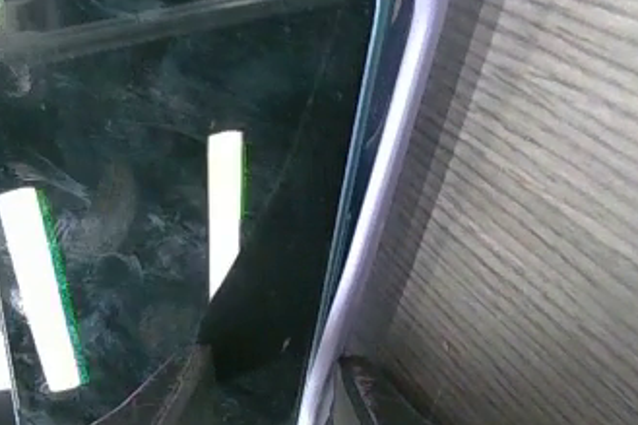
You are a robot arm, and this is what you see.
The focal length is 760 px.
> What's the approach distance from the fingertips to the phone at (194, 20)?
The phone: 3.2 centimetres.
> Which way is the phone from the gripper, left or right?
For the phone, it's left.
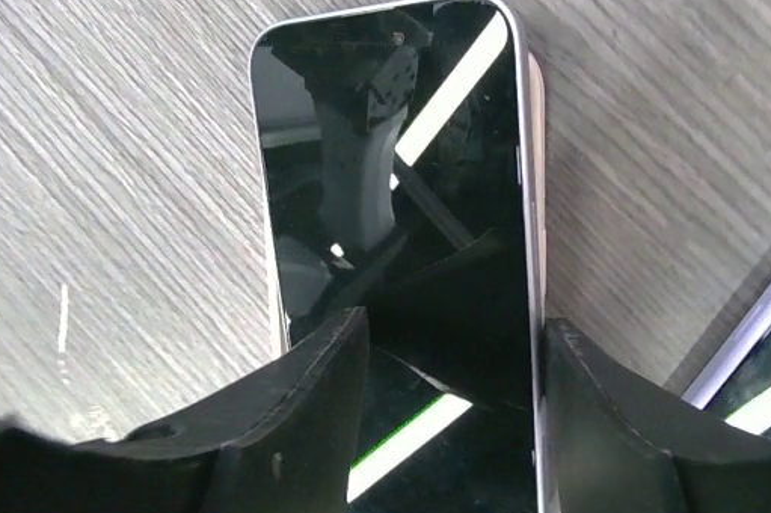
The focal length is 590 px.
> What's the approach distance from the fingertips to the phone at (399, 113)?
The phone at (399, 113): 3.0 centimetres.
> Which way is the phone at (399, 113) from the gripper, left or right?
For the phone at (399, 113), it's left.
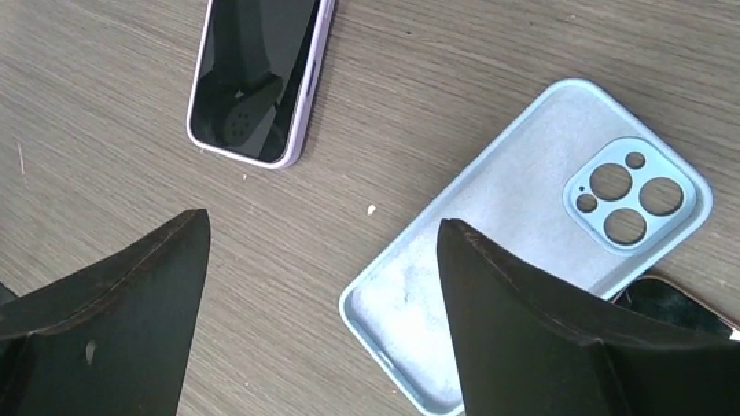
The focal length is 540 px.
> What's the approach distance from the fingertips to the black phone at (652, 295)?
The black phone at (652, 295): 2.0 centimetres.
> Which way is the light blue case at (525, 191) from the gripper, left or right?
For the light blue case, it's right.
